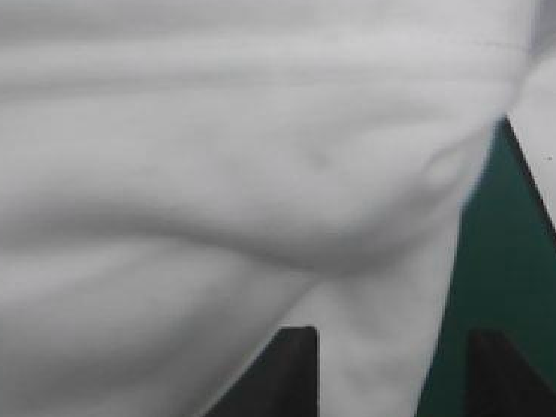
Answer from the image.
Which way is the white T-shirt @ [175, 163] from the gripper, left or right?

My answer: left.

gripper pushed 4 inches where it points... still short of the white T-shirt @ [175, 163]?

nope

